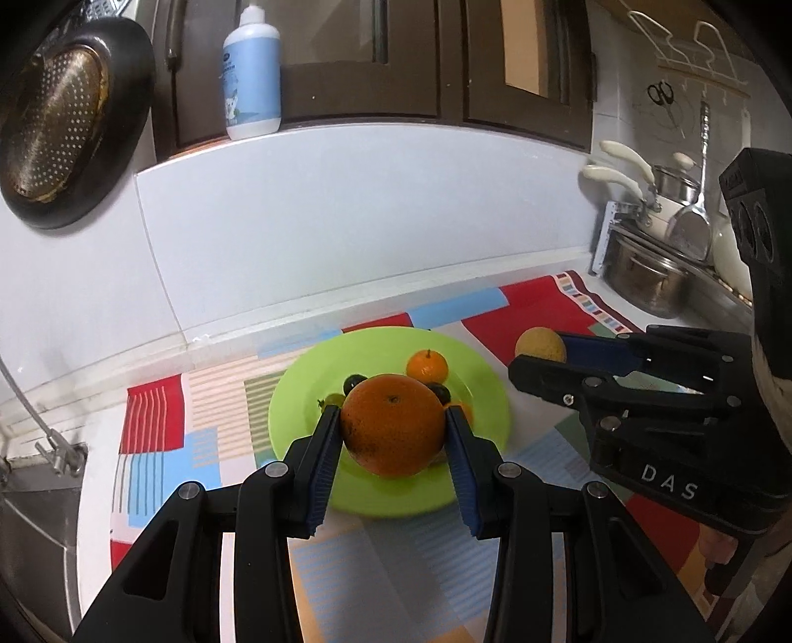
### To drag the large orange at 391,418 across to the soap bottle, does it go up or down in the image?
up

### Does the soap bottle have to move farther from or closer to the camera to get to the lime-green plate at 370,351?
farther

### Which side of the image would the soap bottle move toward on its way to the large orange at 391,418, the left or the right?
right

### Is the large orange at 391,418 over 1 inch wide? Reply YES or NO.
YES

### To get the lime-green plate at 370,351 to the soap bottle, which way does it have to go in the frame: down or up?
up

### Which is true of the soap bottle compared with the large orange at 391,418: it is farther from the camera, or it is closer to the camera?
farther

